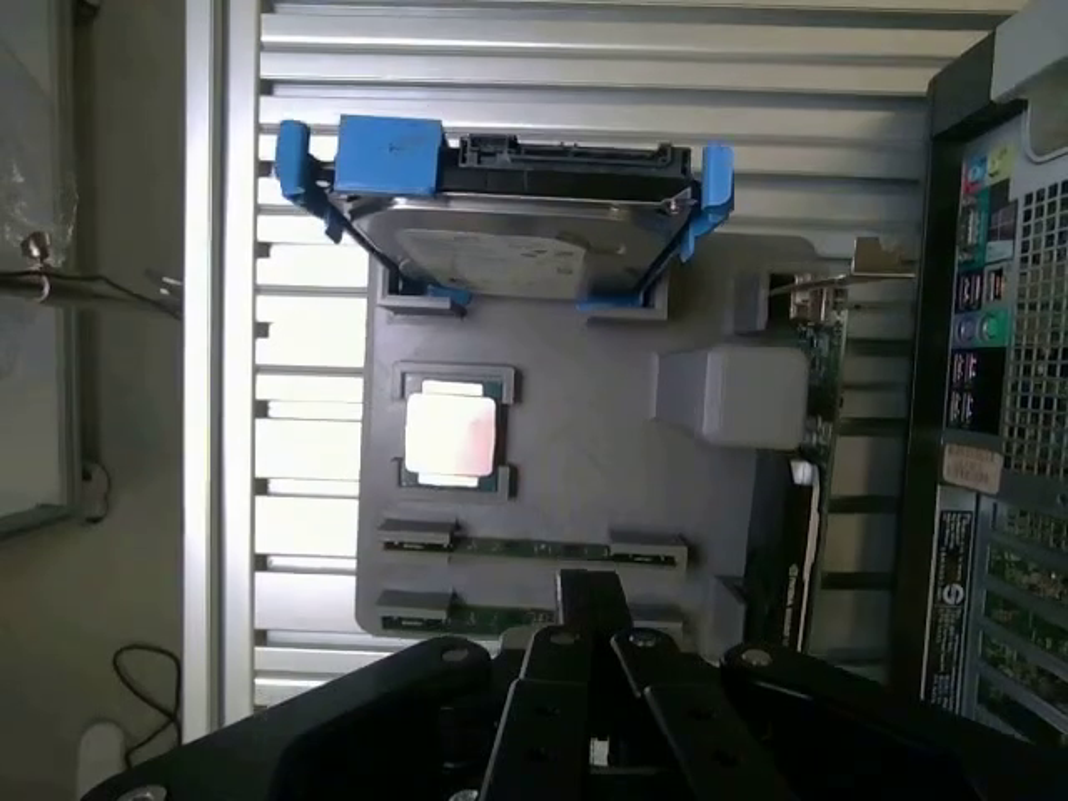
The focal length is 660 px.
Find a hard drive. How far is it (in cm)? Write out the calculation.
Position in the image: (491, 216)
Edges: (289, 198), (720, 225)
Span in pixels = sqrt((720 - 289)**2 + (225 - 198)**2) = 432 px
True span ~ 11.6 cm
Distance = focal length * true span / span in pixels = 660 * 11.6 / 432 = 17.7 cm
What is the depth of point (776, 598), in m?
0.258
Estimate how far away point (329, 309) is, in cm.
33.1
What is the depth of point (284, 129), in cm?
17.0
